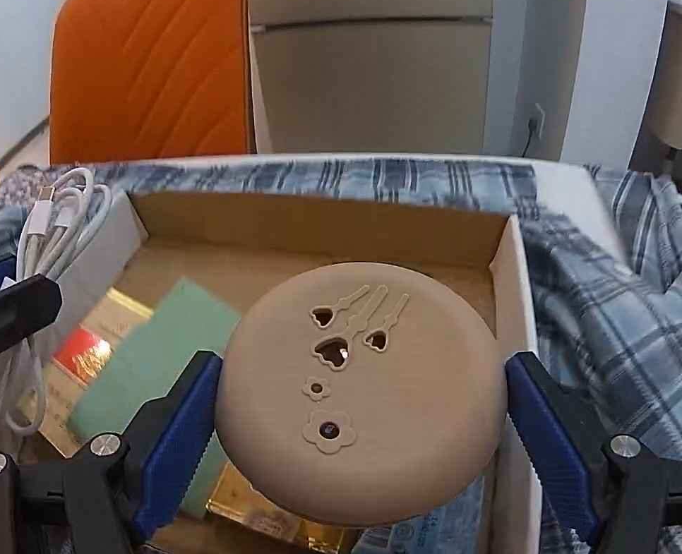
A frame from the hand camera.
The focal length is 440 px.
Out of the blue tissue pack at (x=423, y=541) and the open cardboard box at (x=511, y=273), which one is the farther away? The open cardboard box
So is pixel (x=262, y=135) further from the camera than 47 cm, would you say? Yes
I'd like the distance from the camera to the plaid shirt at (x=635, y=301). 17.7 cm
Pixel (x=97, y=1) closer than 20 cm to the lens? No
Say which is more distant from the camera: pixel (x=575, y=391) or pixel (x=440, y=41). Pixel (x=440, y=41)
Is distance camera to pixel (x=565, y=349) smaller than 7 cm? No
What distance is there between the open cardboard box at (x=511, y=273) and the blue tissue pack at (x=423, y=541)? 12.5 cm
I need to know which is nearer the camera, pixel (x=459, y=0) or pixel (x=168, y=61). Pixel (x=168, y=61)
